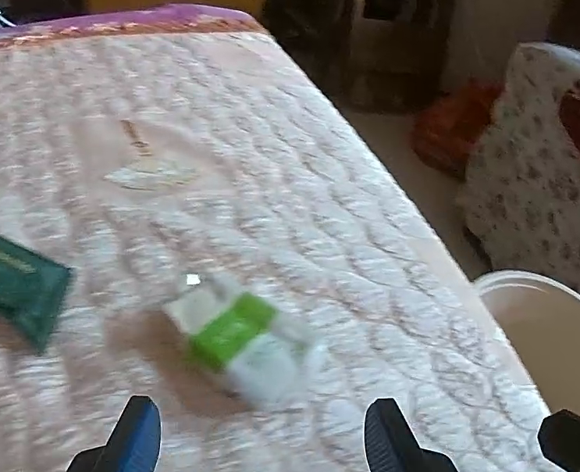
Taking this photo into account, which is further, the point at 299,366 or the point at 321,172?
the point at 321,172

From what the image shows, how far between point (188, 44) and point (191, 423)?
48.2 cm

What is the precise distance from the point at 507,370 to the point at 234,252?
7.47 inches

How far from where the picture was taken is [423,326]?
286mm

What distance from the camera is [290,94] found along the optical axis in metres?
0.490

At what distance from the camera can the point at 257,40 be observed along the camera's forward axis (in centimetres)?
59.9

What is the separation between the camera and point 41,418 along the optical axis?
0.198 m

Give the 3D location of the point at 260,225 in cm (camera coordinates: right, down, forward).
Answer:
(-2.0, -0.7, 32.8)

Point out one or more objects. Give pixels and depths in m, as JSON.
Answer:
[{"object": "pink quilted bed", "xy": [268, 160], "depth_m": 0.390}]

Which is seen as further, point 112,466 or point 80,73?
point 80,73

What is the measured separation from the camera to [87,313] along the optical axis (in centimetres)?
24.8

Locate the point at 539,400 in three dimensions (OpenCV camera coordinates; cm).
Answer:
(15.9, 9.8, 26.2)

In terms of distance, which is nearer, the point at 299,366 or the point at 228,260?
the point at 299,366

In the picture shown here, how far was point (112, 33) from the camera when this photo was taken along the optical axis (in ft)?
1.832

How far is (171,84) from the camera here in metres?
0.467

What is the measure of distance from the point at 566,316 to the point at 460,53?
4.195 feet

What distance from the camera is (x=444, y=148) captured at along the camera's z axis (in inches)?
51.28

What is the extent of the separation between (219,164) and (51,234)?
0.467ft
